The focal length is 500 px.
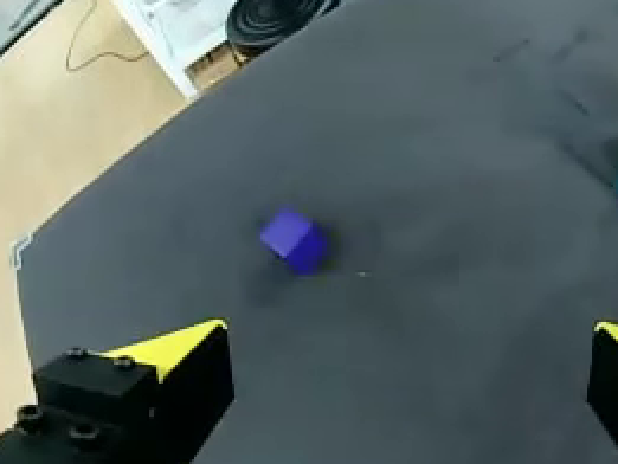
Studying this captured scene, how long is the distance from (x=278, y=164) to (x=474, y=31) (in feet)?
0.699

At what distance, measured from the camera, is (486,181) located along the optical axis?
1.115 feet

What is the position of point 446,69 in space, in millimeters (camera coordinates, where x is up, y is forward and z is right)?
(138, 397, 116)

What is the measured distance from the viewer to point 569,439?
24.7 cm

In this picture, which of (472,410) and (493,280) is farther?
(493,280)

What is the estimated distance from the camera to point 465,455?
0.881ft

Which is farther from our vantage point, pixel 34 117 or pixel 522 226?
pixel 34 117

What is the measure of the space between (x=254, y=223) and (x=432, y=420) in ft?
0.666

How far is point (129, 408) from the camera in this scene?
3.04 inches

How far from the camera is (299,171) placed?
40.6 cm

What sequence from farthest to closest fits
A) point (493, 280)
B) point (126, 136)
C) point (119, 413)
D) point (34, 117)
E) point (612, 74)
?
point (34, 117)
point (126, 136)
point (612, 74)
point (493, 280)
point (119, 413)

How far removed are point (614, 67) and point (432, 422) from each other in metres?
0.309

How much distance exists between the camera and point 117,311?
0.413 m

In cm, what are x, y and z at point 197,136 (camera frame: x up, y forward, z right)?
(8.9, 46.9, -10.9)

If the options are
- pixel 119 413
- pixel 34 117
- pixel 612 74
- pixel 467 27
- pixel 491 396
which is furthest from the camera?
pixel 34 117

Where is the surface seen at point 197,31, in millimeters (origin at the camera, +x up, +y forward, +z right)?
(632, 1514, -385)

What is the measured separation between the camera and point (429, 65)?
40.6 centimetres

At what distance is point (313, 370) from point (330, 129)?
200mm

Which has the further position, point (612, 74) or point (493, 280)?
point (612, 74)

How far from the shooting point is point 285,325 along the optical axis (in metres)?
0.351

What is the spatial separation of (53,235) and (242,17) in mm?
907

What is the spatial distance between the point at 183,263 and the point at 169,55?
1308 millimetres

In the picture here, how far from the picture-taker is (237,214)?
0.410 m
